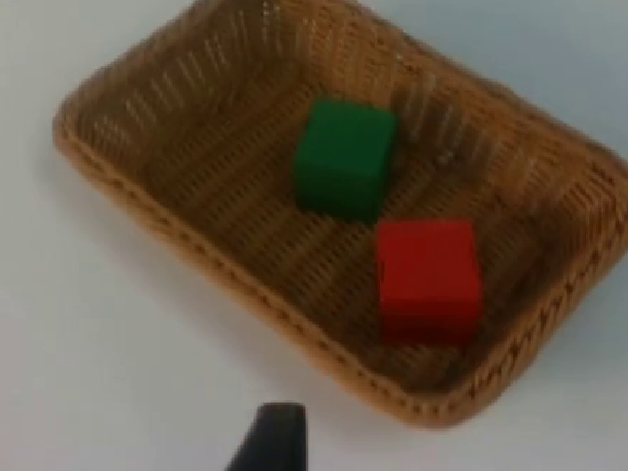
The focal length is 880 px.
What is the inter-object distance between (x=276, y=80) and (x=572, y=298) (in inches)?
9.91

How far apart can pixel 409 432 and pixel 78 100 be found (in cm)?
25.9

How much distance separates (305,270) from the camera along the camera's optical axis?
0.50 m

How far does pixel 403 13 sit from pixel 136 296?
0.28m

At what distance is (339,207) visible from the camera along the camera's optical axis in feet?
1.67

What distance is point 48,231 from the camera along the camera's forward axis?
0.53m

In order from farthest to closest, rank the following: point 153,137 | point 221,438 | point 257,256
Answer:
point 153,137 → point 257,256 → point 221,438

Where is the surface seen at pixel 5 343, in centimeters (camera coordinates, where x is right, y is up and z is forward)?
(-17.0, -5.9, 49.2)

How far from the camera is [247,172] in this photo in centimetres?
54.0

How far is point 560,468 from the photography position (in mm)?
448

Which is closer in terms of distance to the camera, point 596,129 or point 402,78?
point 402,78

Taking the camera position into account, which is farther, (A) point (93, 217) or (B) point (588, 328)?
(A) point (93, 217)

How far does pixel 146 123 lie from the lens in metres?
0.54

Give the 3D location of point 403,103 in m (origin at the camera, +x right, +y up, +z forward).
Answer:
(0.055, 0.081, 0.540)

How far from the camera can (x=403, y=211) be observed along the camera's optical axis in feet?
1.71

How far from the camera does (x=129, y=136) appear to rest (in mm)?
535

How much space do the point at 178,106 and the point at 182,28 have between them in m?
0.05
